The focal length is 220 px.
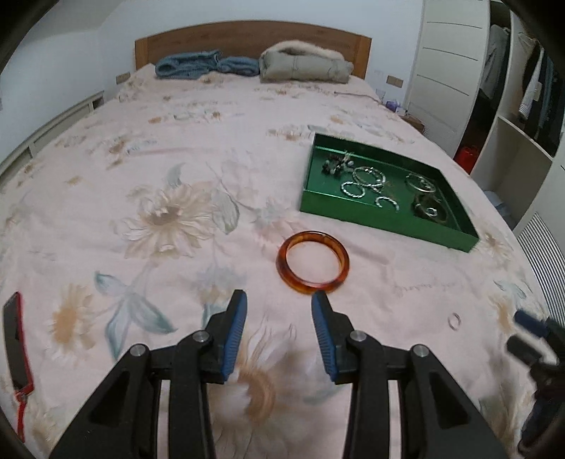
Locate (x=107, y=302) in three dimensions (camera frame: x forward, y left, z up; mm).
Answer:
(162, 175, -66)

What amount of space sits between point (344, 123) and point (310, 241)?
510 mm

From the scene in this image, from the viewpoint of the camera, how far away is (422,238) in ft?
0.87

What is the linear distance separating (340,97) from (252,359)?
3.760ft

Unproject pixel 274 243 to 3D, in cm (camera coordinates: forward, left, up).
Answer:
(23.8, 0.6, -0.6)

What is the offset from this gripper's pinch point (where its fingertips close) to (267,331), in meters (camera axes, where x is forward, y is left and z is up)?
(0.042, 0.010, -0.045)

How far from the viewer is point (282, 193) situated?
0.30 metres

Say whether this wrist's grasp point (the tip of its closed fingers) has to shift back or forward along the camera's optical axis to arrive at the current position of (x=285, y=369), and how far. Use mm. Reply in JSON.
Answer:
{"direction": "forward", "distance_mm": 21}

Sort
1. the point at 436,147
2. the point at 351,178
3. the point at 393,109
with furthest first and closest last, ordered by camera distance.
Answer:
the point at 393,109, the point at 436,147, the point at 351,178

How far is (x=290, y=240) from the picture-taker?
0.771 feet

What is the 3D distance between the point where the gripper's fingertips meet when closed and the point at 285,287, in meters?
0.07

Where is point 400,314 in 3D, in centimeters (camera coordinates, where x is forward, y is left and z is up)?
(19.0, -12.5, -7.9)

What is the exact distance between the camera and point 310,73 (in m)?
0.94

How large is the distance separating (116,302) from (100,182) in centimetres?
28.2

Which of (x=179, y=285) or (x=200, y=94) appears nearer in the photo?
(x=179, y=285)

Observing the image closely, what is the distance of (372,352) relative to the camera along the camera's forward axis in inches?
2.64

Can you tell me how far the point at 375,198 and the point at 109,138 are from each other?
0.73 metres

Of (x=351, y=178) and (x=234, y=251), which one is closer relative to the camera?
(x=234, y=251)

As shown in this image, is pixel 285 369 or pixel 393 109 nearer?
pixel 285 369

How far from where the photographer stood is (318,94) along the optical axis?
878 mm

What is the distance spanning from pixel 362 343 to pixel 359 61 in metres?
1.90

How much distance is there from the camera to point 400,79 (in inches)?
51.50

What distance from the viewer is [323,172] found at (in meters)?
0.35

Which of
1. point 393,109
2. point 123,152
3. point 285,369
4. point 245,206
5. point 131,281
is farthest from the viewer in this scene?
point 393,109

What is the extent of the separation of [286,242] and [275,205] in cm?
6.7

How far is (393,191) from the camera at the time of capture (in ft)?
1.12

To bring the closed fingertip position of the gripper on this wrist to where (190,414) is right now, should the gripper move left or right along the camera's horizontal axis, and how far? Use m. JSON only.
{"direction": "left", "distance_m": 0.024}
